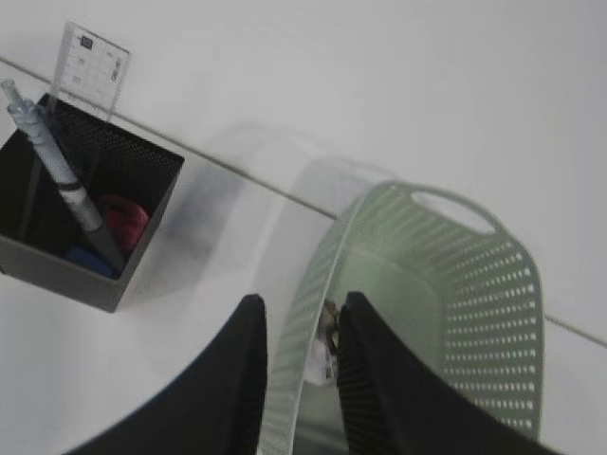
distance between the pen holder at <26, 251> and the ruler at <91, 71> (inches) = 3.4
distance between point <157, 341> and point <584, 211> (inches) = 17.6
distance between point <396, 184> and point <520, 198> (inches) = 9.0
